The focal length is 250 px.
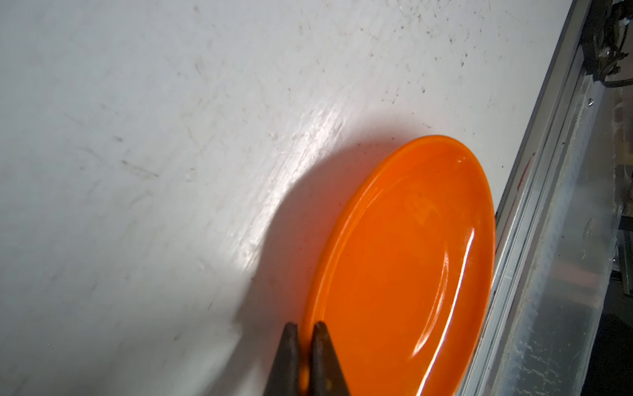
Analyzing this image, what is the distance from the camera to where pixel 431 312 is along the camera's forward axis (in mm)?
157

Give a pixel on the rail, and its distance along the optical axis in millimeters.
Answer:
[512,270], 249 millimeters

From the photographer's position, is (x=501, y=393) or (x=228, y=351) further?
(x=501, y=393)

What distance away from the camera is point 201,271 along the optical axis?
0.08 meters

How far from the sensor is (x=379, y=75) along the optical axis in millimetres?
115

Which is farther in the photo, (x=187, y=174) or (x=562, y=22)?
(x=562, y=22)

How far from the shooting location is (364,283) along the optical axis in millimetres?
120

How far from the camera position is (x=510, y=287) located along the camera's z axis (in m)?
0.25

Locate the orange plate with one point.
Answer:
(411, 273)

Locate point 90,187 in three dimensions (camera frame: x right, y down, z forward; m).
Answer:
(-0.057, -0.003, 0.061)

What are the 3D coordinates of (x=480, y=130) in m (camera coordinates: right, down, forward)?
(0.113, -0.044, 0.179)

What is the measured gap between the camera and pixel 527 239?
10.33 inches

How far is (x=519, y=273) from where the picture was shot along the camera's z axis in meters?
0.26

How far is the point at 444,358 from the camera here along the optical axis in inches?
6.36

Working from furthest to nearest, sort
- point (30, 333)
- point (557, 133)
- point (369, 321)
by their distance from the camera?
point (557, 133), point (369, 321), point (30, 333)

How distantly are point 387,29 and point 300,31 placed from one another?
4.8 cm

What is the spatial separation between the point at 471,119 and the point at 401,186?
0.09 metres

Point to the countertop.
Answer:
(141,126)

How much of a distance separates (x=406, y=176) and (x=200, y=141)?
3.75 inches
